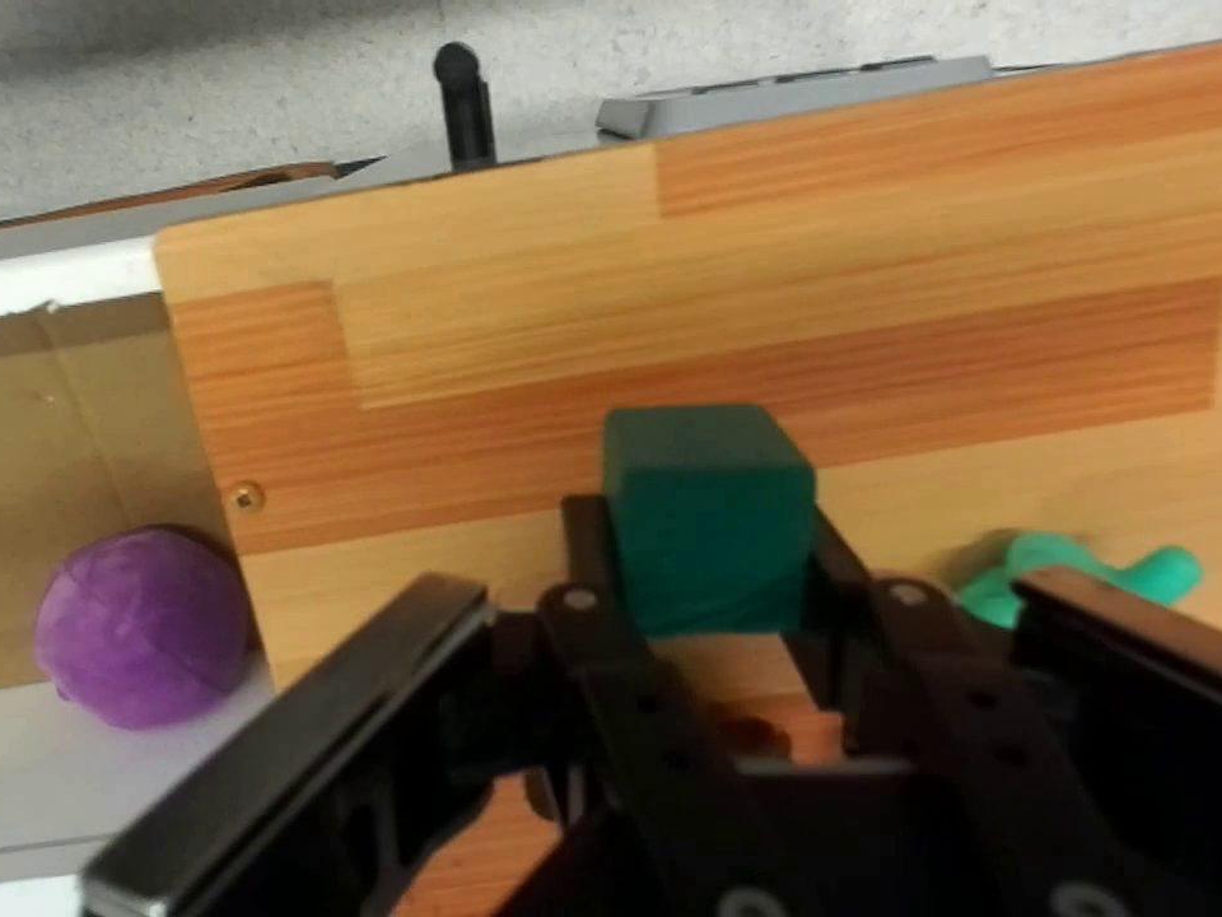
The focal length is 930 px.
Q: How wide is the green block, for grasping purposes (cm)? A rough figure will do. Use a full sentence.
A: Side to side, the width of the green block is about 3 cm.
